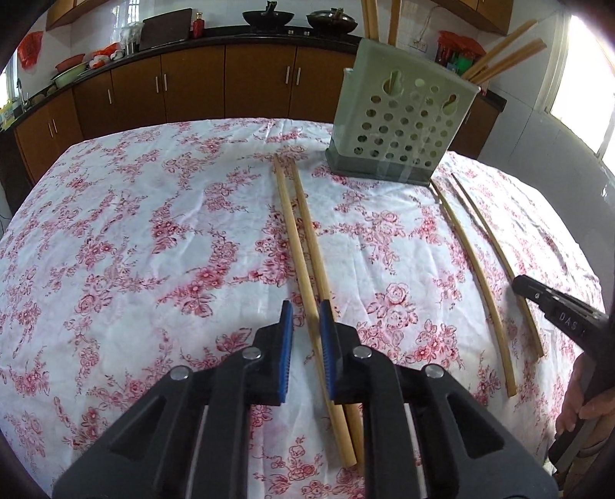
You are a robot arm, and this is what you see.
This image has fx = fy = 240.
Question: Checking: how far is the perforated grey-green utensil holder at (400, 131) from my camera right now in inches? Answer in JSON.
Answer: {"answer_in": 7.8}

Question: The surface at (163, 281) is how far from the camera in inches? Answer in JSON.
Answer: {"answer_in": 5.3}

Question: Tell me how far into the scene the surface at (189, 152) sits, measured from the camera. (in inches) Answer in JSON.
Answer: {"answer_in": 9.1}

